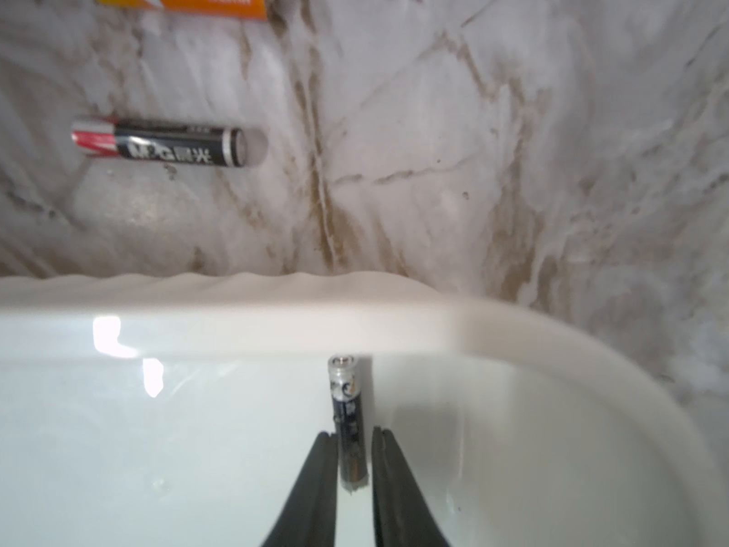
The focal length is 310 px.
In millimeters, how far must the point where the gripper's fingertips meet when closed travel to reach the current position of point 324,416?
14

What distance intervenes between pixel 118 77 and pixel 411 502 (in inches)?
4.92

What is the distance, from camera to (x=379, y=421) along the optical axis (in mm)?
105

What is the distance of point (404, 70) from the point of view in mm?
88

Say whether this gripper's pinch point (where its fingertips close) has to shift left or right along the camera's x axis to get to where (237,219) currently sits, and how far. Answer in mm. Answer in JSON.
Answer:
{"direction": "left", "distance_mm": 37}

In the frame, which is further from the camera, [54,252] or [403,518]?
[54,252]

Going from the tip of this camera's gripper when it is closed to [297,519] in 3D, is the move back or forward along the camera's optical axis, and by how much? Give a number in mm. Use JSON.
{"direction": "back", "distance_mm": 34}

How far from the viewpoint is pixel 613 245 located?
0.104m

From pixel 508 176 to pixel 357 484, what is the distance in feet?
0.343

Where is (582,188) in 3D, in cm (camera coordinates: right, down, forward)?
(6.9, -2.5, 9.9)

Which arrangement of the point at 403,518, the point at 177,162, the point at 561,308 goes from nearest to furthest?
the point at 403,518 → the point at 177,162 → the point at 561,308

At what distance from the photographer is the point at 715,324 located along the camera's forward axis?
0.113m

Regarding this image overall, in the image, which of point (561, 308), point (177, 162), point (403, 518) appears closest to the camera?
point (403, 518)

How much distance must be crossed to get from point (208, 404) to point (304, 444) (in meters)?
0.034

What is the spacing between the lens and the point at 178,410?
0.321ft

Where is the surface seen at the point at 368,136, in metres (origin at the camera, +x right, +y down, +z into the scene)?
(0.001, -0.038, 0.091)

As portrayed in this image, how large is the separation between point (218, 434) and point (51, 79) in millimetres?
108

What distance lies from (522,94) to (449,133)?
24 mm

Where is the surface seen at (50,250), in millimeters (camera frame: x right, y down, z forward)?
(-96, -7, 90)

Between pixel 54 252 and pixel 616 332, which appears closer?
pixel 54 252

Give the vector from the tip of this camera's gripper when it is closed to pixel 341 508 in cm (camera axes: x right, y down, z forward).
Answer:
(-0.6, 2.9, 1.6)

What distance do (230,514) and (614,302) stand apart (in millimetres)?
152

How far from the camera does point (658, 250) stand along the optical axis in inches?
4.15

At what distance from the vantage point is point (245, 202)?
0.092 m

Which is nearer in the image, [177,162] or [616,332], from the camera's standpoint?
[177,162]

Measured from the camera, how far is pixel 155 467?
10.2 cm

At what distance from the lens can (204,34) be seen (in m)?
0.082
